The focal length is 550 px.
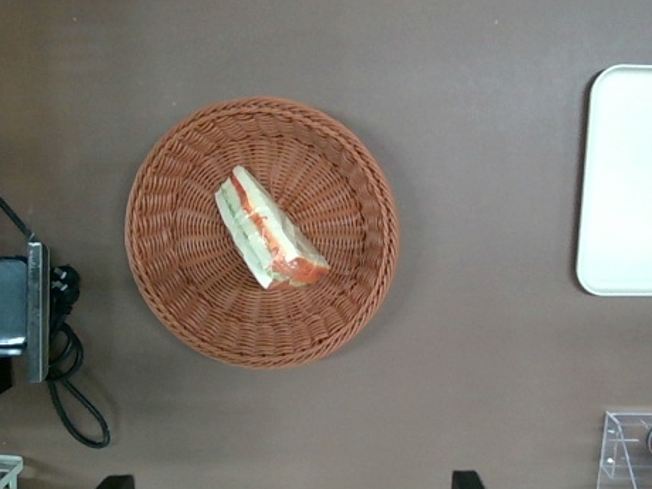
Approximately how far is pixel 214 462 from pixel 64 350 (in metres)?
0.225

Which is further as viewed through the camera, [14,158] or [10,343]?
[14,158]

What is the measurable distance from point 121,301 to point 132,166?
0.524 feet

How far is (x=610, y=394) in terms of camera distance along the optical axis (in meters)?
0.652

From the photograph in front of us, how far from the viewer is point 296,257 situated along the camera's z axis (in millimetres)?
546

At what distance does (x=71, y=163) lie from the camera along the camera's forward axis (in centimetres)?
65.5

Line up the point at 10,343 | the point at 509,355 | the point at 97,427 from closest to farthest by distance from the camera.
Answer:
the point at 10,343 → the point at 509,355 → the point at 97,427

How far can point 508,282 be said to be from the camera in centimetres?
64.3

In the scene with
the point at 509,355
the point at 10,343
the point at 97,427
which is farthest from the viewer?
the point at 97,427

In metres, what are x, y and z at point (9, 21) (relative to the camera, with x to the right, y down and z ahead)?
(-0.345, -0.243, 0.638)

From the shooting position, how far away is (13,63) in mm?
644

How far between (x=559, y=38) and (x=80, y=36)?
1.750 feet

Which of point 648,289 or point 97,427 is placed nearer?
point 648,289

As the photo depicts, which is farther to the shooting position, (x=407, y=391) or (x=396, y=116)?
(x=407, y=391)

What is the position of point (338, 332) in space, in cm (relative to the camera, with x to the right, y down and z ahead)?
(1.4, 9.8, 61.2)

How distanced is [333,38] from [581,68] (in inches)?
11.13

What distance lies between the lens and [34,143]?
25.76 inches

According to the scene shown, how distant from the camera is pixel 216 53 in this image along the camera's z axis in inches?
24.76

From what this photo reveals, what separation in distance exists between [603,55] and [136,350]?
64.5cm

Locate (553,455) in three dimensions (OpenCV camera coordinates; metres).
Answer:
(0.289, 0.268, 0.667)

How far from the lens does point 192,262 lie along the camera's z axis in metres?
0.646

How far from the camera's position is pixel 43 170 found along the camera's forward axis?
0.658 meters

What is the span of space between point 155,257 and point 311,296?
179mm
